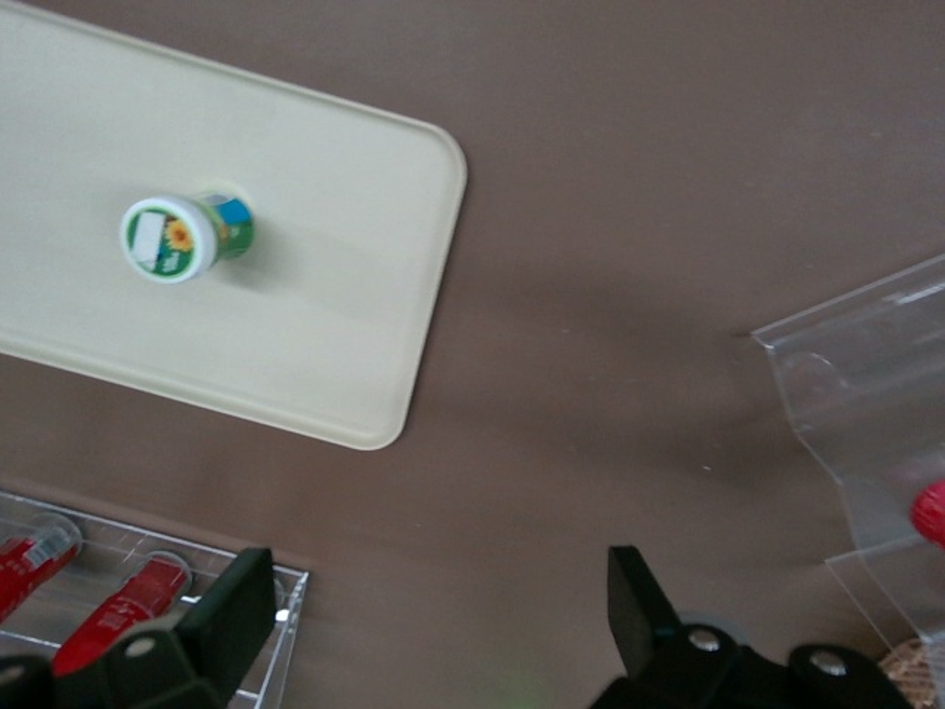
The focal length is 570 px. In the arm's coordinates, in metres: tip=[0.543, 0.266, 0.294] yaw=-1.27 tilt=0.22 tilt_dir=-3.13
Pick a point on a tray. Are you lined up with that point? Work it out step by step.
Tray: at (341, 356)
Going straight down, the gripper lands at: (492, 291)
Gap right in the picture ≈ -0.124 m
Gap up in the picture ≈ -0.053 m
Picture right, in the arm's axes = (cos(yaw), sin(yaw)) = (cos(-1.27), sin(-1.27)) = (0.296, -0.955)
Picture up, in the arm's axes = (-sin(yaw), cos(yaw)) = (0.955, 0.296)
Move = gap right × picture right + gap up × picture up = -0.124 × (0.296, -0.955) + (-0.053) × (0.955, 0.296) = (-0.087, 0.103) m
Target = tip + move = (0.543, 0.266) + (-0.087, 0.103) = (0.456, 0.369) m
Distance to move = √((-0.087)² + 0.103²) = 0.135 m
Lined up (within 0.02 m)? 0.135 ≥ 0.02, so no
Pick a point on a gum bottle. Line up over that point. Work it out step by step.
Gum bottle: at (185, 238)
Going straight down, the gripper lands at: (492, 291)
Gap right in the picture ≈ -0.187 m
Gap up in the picture ≈ 0.057 m
Picture right, in the arm's axes = (cos(yaw), sin(yaw)) = (cos(-1.27), sin(-1.27)) = (0.296, -0.955)
Picture up, in the arm's axes = (-sin(yaw), cos(yaw)) = (0.955, 0.296)
Move = gap right × picture right + gap up × picture up = -0.187 × (0.296, -0.955) + 0.057 × (0.955, 0.296) = (-0.001, 0.195) m
Target = tip + move = (0.543, 0.266) + (-0.001, 0.195) = (0.542, 0.461) m
Distance to move = √((-0.001)² + 0.195²) = 0.195 m
Lined up before the move (within 0.02 m)? 0.195 ≥ 0.02, so no
